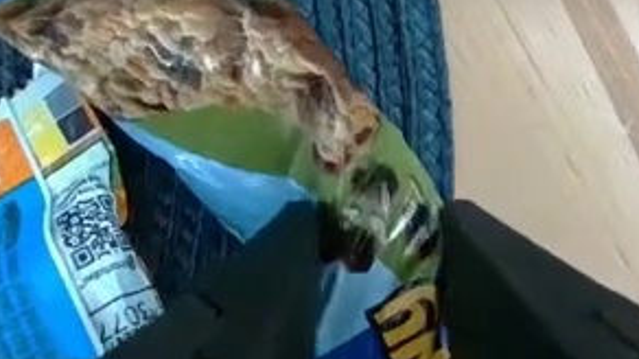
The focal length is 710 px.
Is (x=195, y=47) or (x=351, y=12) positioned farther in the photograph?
(x=351, y=12)

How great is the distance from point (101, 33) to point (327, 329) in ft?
0.183

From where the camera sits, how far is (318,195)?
10.3cm

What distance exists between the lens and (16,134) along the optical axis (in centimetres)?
11.4

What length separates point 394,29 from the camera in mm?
132

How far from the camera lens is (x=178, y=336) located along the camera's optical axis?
6.7 cm

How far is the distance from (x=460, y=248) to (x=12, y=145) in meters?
0.072

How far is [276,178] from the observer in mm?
104

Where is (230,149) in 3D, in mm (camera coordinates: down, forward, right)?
(-4, 104, -13)

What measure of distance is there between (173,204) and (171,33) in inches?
1.16

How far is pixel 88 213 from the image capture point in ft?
0.352

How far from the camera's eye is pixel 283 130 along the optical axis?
0.104 metres

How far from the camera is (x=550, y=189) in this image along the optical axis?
0.434 feet

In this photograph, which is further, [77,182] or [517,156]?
[517,156]

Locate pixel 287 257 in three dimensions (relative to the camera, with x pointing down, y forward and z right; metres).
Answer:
(0.009, 0.085, -0.004)

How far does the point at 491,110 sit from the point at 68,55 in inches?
2.97

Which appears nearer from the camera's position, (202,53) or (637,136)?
(202,53)

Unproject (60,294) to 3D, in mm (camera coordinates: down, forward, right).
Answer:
(16, 104, -37)

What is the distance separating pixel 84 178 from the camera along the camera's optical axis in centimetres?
10.9
